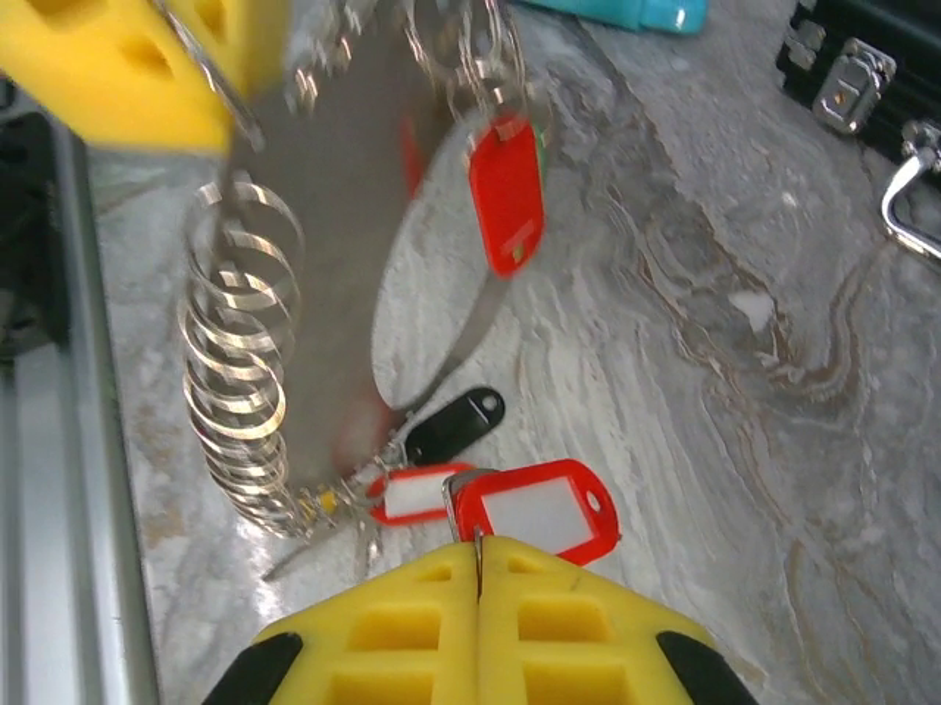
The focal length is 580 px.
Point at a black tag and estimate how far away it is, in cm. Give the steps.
Position in the image: (449, 432)
Edge pixels: (406, 462), (500, 396)
Apparent size = sqrt((500 - 406)^2 + (462 - 396)^2) = 115 px
Real size ≈ 5.0 cm
Depth = focal length * real size / apparent size = 580 * 5.0 / 115 = 25.2 cm
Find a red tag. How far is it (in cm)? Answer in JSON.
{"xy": [507, 213], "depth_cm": 14.0}
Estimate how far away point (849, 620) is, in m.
0.20
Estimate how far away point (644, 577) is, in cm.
21.5
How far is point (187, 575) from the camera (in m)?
0.23
